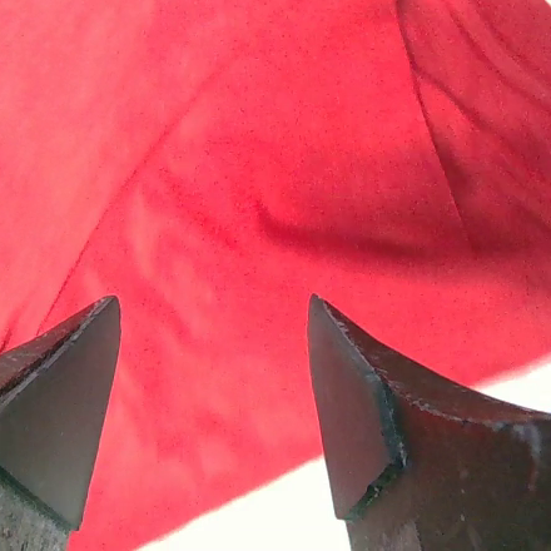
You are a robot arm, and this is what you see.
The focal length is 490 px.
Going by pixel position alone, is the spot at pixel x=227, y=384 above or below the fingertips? Below.
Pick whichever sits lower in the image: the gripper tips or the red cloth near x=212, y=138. The gripper tips.
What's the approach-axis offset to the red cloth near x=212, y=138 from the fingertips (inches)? Approximately 2.9in.
